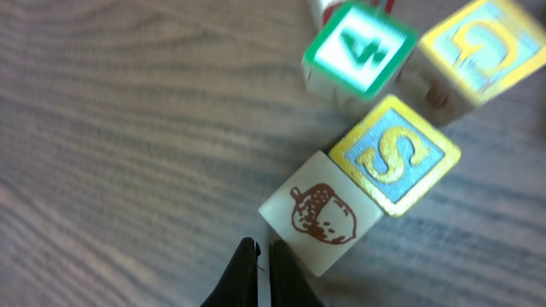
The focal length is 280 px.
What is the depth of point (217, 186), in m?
0.132
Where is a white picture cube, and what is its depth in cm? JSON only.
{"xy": [319, 211], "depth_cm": 9.4}
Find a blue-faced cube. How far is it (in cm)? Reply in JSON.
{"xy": [395, 153], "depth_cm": 8.9}
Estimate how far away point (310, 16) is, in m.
0.137
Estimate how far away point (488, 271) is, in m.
0.105
